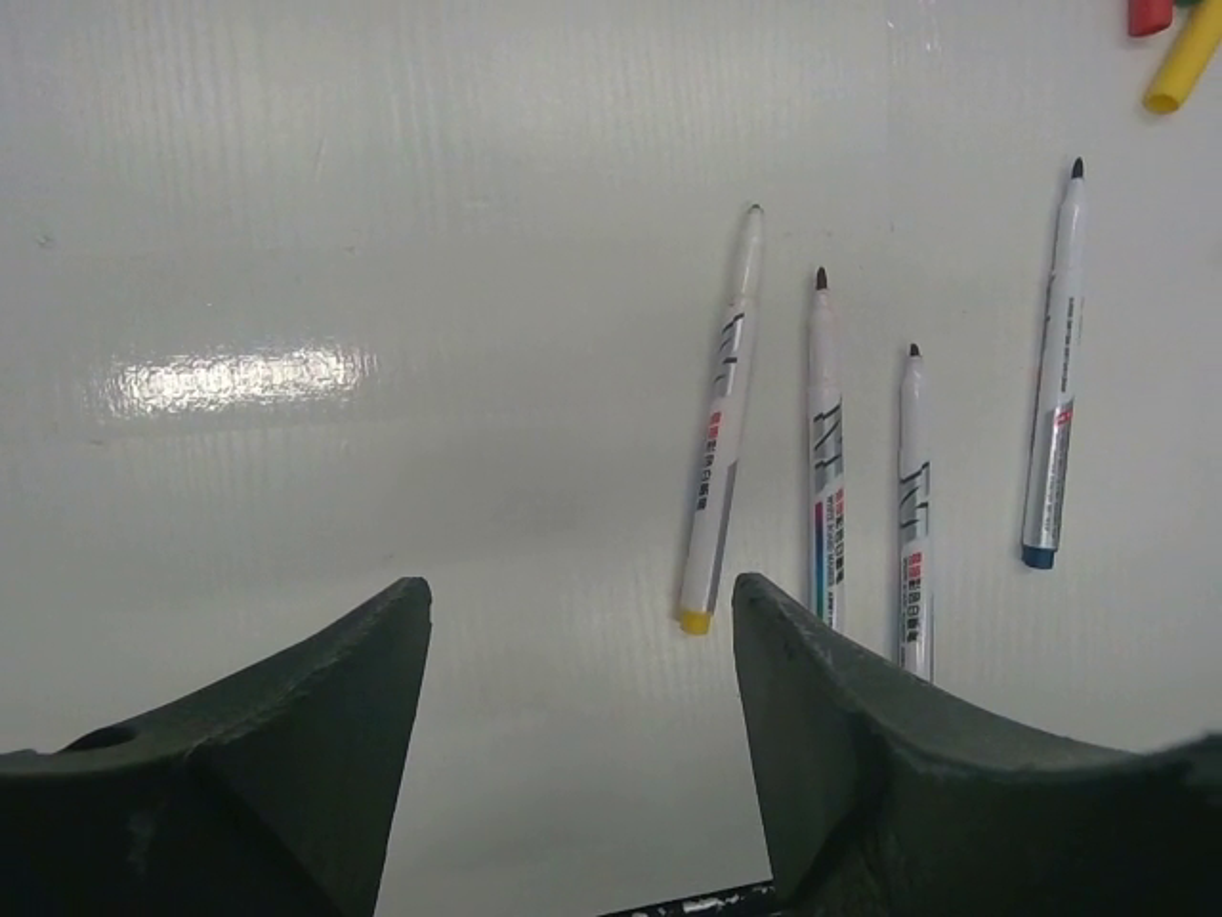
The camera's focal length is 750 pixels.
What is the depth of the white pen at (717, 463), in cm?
22.5
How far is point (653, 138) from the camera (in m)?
0.214
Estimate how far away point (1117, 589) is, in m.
0.264
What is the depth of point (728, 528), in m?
0.232
